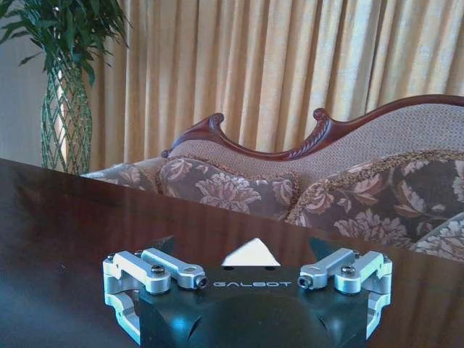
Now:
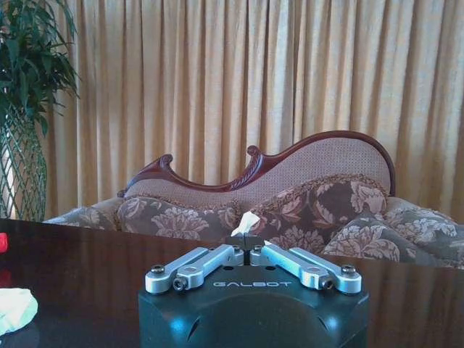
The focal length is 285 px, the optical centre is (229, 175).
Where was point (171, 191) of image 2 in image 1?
[220, 154]
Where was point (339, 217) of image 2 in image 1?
[433, 205]
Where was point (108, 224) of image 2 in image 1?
[149, 185]
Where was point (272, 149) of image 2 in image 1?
[340, 117]
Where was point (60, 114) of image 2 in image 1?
[108, 64]
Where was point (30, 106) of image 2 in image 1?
[76, 52]
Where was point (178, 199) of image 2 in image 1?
[227, 164]
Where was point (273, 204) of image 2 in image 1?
[343, 179]
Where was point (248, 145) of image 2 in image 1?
[312, 109]
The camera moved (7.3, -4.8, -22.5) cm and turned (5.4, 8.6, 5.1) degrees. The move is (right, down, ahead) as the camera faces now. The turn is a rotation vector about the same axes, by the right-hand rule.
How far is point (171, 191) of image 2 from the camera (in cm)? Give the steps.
Same point in image 1: (220, 154)
Lens distortion: small
Corrected for the turn = (220, 154) rotated by (-5.4, -8.6, -5.1) degrees = (176, 184)
Disparity in y = 184 - 191 = -7 px, too small to triangulate
Depth by eye ≈ 178.0 cm
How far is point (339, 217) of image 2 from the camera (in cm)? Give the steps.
Same point in image 1: (433, 205)
Lens distortion: small
Corrected for the turn = (433, 205) rotated by (-5.4, -8.6, -5.1) degrees = (379, 213)
Disparity in x = 379 - 339 = 40 px
Pixels from centre = 379 - 229 = 150 px
Depth = (focal length · move right - pixels from centre · move ahead) / disparity = (285 · 7.3 - 150 · (-22.5)) / 40 = (2080.5 - (-3375)) / 40 = 5455.5 / 40 = 136.4 cm
